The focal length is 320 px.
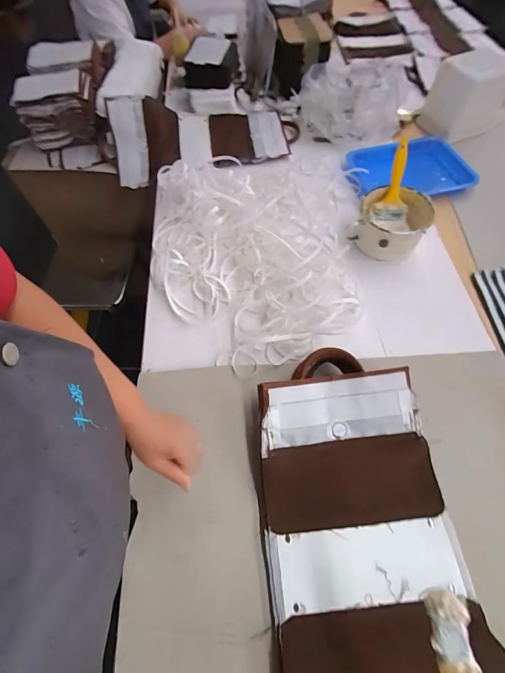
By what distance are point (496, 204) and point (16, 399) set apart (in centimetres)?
106.9

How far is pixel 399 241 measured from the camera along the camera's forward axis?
654 millimetres

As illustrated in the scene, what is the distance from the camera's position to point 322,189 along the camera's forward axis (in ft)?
2.663

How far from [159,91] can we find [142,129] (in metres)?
0.340

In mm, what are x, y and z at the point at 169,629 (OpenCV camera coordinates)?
(-106, 375, 407)

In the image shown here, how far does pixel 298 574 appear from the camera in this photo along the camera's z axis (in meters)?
0.419

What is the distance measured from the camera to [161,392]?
54.8cm

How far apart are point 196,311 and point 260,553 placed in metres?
0.426

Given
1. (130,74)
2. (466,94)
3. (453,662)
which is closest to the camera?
(453,662)

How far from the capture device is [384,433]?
0.481 metres

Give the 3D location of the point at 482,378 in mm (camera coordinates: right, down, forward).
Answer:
(404, 74, 557)

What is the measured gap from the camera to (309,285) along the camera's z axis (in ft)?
1.919

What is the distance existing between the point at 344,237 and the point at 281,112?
60.8cm

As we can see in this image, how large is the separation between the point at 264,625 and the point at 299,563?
0.082m

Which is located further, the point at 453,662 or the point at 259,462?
the point at 259,462

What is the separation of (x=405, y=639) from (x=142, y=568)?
1.104ft

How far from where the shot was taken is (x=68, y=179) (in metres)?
1.000

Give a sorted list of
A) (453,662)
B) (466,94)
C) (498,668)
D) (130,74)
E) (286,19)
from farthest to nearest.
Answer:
(130,74) > (286,19) > (466,94) > (498,668) > (453,662)

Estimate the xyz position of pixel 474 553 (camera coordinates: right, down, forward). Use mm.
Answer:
(317, 311, 454)

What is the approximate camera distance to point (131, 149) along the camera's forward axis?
3.072 feet

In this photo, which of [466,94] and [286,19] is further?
[286,19]

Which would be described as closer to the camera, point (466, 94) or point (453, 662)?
point (453, 662)

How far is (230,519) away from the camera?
1.504 feet
